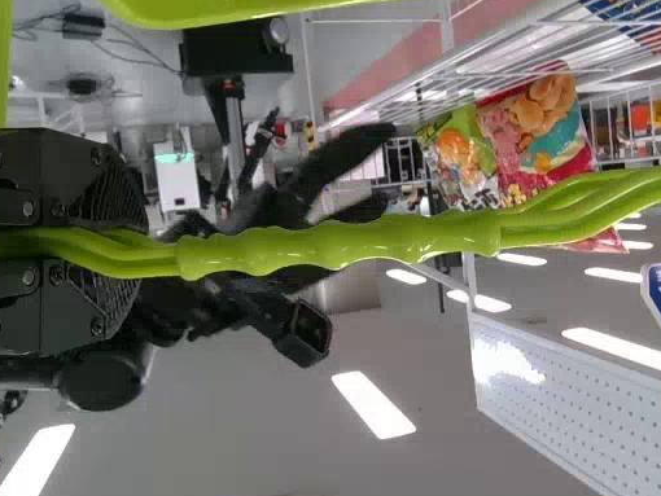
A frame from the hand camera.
Estimate the distance that separates the basket handle @ (x=345, y=242) and the surface at (x=346, y=233). -> approx. 3 millimeters
how far away is the surface at (x=346, y=233) from the camera in this shot -> approx. 153 millimeters
From this vantage point, how far off is the basket handle @ (x=345, y=242)? -> approx. 153 millimeters
How far away from the viewer does the surface at (x=459, y=236) sit? -> approx. 150 millimeters
